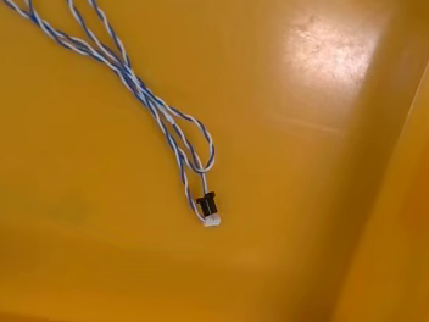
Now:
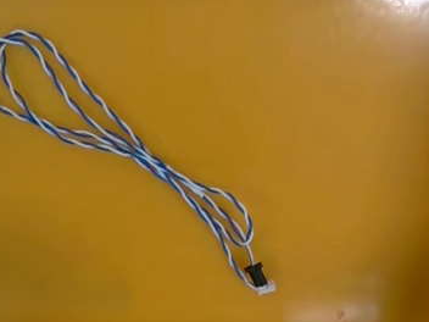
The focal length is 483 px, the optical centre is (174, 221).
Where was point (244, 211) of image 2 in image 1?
[210, 140]
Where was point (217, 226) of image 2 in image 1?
[181, 155]
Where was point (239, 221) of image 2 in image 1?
[200, 151]
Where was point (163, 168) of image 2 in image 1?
[144, 90]
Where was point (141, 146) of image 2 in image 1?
[129, 66]
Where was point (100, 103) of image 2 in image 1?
[102, 17]
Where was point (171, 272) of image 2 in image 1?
[130, 192]
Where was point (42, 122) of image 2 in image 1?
[42, 22]
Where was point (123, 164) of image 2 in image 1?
[109, 78]
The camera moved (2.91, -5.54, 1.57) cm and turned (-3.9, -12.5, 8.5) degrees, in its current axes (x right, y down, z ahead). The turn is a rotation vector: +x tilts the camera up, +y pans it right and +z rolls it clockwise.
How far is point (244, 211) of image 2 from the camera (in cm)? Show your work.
Same point in image 1: (210, 140)
Lens distortion: small
Corrected for the turn = (210, 140) rotated by (3.9, 12.5, -8.5) degrees = (305, 89)
Shift in y = 89 - 211 = -122 px
Pixels from centre = 89 - 221 = -132 px
Depth = (focal length * move down - pixels from centre * move ahead) / shift = (483 * (-5.54) - (-132) * 1.57) / (-122) = (-2675.82 - (-207.24)) / (-122) = -2468.58 / (-122) = 20.2 cm
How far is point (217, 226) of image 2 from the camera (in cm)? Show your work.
Same point in image 1: (181, 155)
Lens distortion: small
Corrected for the turn = (181, 155) rotated by (3.9, 12.5, -8.5) degrees = (276, 111)
Shift in y = 111 - 226 = -115 px
Pixels from centre = 111 - 221 = -110 px
Depth = (focal length * move down - pixels from centre * move ahead) / shift = (483 * (-5.54) - (-110) * 1.57) / (-115) = (-2675.82 - (-172.7)) / (-115) = -2503.12 / (-115) = 21.8 cm
